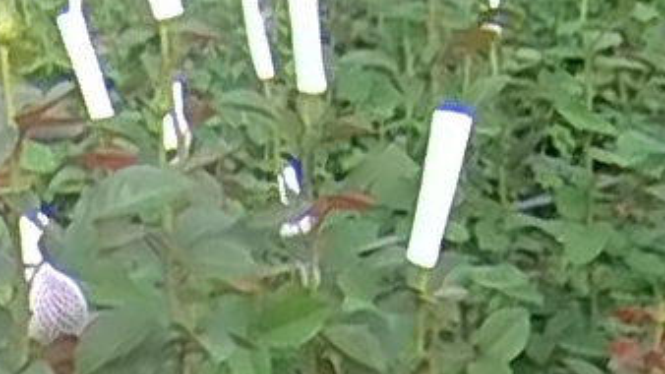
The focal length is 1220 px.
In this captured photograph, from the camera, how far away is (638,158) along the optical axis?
1.233 metres

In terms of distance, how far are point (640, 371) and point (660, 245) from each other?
53.2cm

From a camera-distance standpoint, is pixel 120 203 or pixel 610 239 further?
pixel 610 239

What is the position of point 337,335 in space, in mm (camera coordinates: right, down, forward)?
(3, 101, 833)

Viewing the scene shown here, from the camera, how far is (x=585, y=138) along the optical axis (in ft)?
4.002

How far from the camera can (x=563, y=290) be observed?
1.281 m

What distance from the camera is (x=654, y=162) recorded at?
3.955ft

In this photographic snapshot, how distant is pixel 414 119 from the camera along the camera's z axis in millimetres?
1184

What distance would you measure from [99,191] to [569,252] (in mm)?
788

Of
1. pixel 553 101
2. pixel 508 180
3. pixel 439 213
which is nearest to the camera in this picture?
pixel 439 213

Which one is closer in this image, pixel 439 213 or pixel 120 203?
pixel 120 203

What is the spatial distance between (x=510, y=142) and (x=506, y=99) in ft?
0.319

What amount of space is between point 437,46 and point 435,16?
25 millimetres

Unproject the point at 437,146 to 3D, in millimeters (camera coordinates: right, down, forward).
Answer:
(63, -24, 748)

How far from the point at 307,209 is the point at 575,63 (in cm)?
53.8

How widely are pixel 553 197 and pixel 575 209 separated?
0.026 m

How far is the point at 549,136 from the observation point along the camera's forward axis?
4.058ft

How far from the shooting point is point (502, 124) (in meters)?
1.258

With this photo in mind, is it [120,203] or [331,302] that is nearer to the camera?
[120,203]

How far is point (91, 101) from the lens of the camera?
3.466ft

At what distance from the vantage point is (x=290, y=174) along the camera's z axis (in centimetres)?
99.4

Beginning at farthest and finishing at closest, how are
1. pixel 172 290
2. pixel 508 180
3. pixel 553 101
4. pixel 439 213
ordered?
pixel 508 180
pixel 553 101
pixel 439 213
pixel 172 290

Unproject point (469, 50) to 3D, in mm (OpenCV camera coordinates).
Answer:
(128, -129, 1166)
